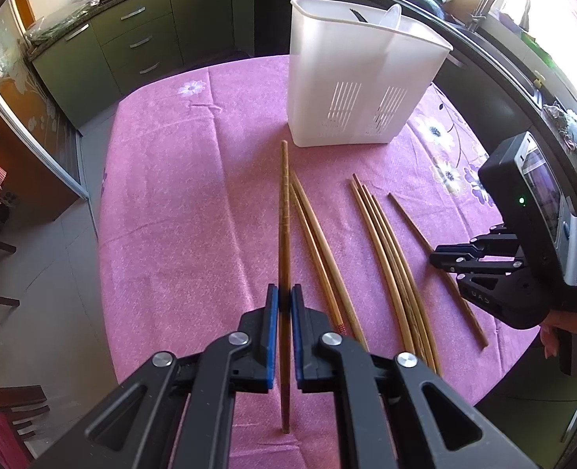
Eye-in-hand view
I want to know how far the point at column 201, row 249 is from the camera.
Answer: 21.7 centimetres
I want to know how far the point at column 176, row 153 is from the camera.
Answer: 25.2 centimetres
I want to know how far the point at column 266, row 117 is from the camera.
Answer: 27.9 centimetres
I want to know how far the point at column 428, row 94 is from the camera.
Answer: 34.2 centimetres
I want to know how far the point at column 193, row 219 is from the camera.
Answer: 22.7 centimetres
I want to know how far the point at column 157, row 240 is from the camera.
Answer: 21.6 centimetres
